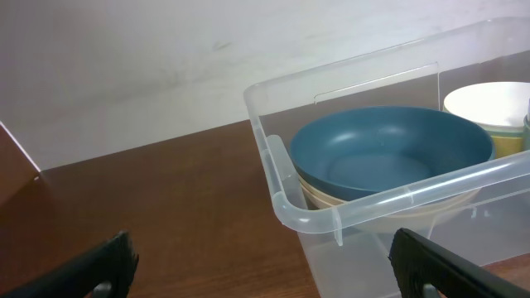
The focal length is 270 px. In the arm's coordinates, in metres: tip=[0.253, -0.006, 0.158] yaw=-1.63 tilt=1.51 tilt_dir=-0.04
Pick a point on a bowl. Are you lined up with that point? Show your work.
Bowl: at (373, 149)
Spot straight below the gripper: below the image
Gap right in the image ≈ 0.119 m
Gap up in the image ≈ 0.254 m
Image right, in the arm's axes = (cos(yaw), sin(yaw)) = (cos(-1.63), sin(-1.63)) = (-0.059, -0.998)
Image up, in the arm's axes = (-sin(yaw), cos(yaw)) = (0.998, -0.059)
Move = gap right × image right + gap up × image up = 0.119 × (-0.059, -0.998) + 0.254 × (0.998, -0.059) = (0.246, -0.134) m
New position = tip + move = (0.253, -0.006) + (0.246, -0.134) = (0.499, -0.140) m
Distance to move = √(0.246² + (-0.134)²) = 0.280 m
Lined up (within 0.02 m)? 0.280 ≥ 0.02, so no
